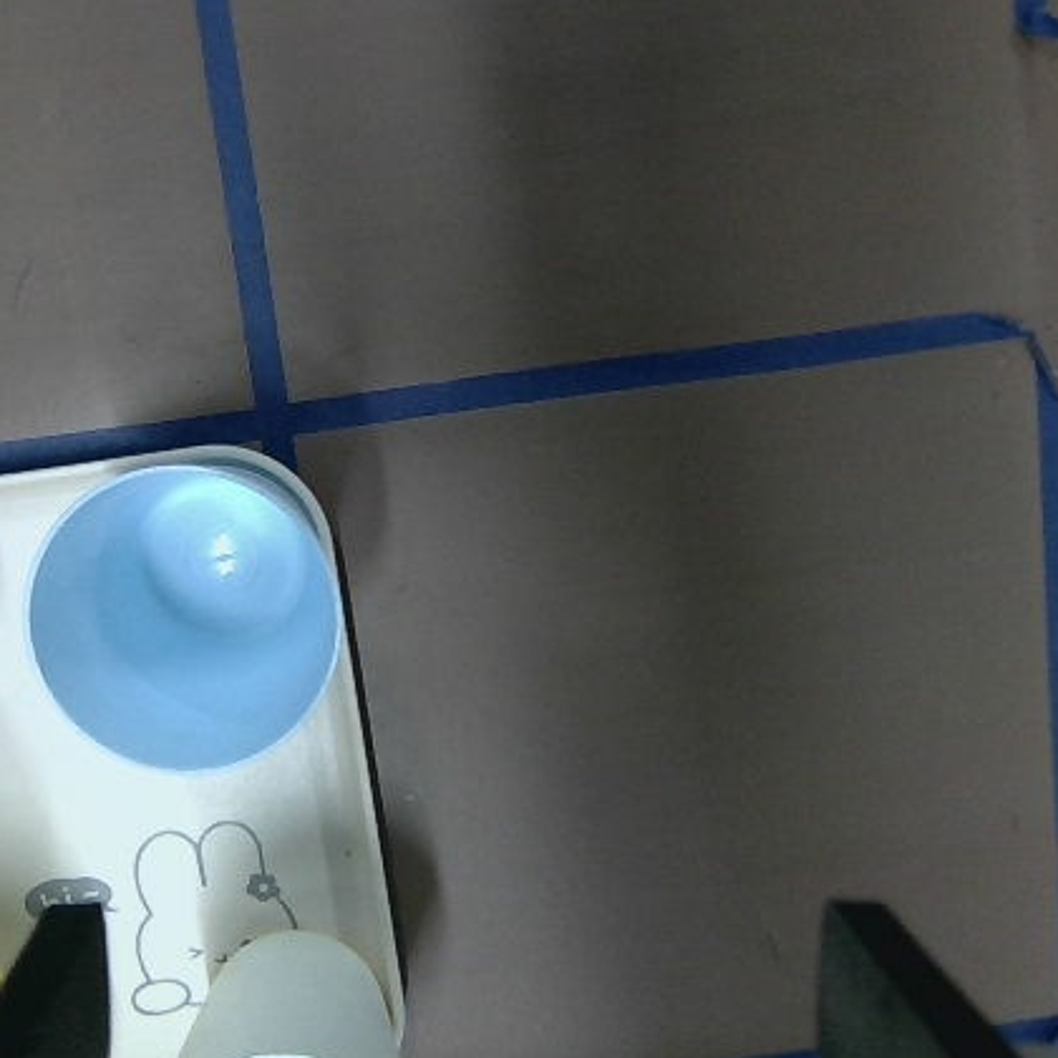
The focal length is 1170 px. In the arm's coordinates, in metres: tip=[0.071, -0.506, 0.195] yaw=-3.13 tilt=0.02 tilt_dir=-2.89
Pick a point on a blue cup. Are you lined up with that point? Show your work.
Blue cup: pixel (185, 583)
Spot straight below the gripper: (417, 615)
Gap right in the picture ≈ -0.073 m
Gap up in the picture ≈ 0.013 m
Picture right, in the arm's axes = (cos(yaw), sin(yaw)) = (cos(-3.13), sin(-3.13)) = (-1.000, -0.012)
Picture up, in the arm's axes = (-sin(yaw), cos(yaw)) = (0.012, -1.000)
Move = gap right * picture right + gap up * picture up = -0.073 * (-1.000, -0.012) + 0.013 * (0.012, -1.000) = (0.073, -0.012) m
Goal = tip + move = (0.071, -0.506) + (0.073, -0.012) = (0.144, -0.518) m
Length of the move = sqrt(0.073^2 + (-0.012)^2) = 0.074 m
Lined up (within 0.02 m)? 0.074 >= 0.02, so no
